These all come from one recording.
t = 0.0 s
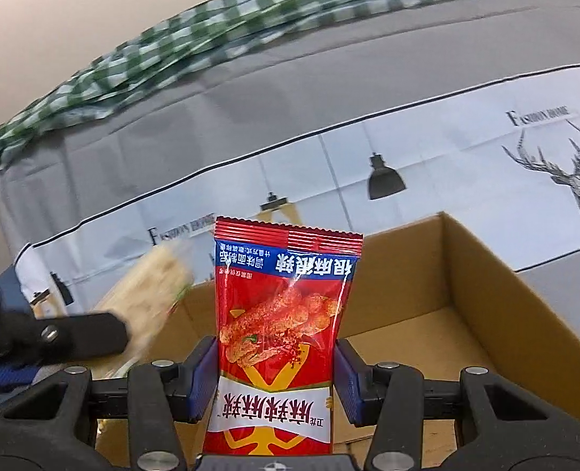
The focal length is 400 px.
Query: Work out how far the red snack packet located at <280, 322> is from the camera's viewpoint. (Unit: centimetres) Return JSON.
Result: {"value_cm": 12.9}
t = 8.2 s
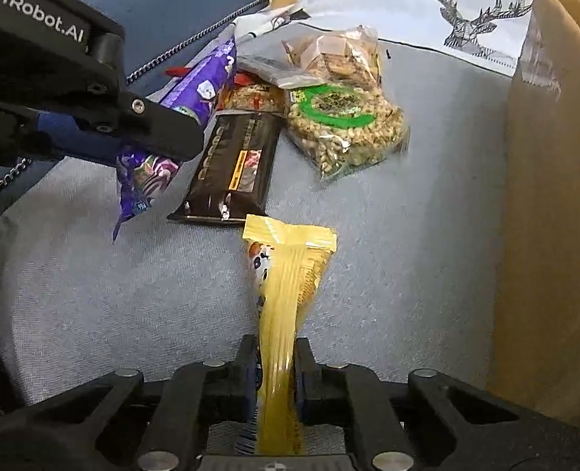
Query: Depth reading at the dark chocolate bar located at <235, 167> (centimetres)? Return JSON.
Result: {"value_cm": 23.5}
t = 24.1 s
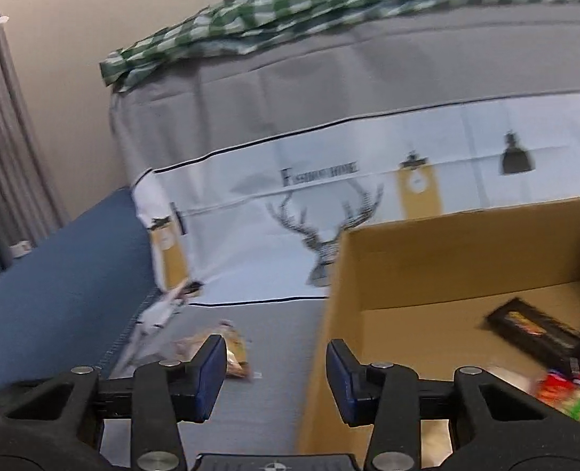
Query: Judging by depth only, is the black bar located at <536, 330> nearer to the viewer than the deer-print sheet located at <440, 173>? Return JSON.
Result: {"value": true}
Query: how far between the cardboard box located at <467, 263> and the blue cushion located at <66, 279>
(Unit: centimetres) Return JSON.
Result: {"value_cm": 46.4}
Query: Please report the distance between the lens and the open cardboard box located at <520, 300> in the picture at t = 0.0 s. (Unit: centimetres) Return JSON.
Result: {"value_cm": 22.3}
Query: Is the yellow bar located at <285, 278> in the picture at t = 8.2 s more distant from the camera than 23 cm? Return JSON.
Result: {"value": false}
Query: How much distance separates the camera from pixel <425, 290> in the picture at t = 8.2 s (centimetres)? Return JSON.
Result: {"value_cm": 19.5}
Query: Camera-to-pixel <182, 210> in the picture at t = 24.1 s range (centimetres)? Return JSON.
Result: {"value_cm": 68.8}
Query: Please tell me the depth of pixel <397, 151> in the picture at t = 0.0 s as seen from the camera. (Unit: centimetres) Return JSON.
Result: {"value_cm": 57.3}
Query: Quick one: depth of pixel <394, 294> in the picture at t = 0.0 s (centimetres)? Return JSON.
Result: {"value_cm": 37.3}
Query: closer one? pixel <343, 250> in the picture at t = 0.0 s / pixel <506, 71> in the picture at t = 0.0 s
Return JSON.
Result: {"value": "pixel <343, 250> in the picture at t = 0.0 s"}
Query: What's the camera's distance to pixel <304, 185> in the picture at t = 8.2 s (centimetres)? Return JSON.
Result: {"value_cm": 24.7}
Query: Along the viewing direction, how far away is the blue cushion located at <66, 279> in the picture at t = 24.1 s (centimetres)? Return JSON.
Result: {"value_cm": 43.8}
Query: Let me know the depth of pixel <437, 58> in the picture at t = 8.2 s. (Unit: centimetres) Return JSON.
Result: {"value_cm": 38.5}
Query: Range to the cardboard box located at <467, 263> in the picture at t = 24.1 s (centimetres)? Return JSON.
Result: {"value_cm": 38.2}
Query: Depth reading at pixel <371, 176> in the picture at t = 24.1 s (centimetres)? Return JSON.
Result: {"value_cm": 60.7}
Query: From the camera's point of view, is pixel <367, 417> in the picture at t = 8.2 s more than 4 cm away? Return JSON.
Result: {"value": true}
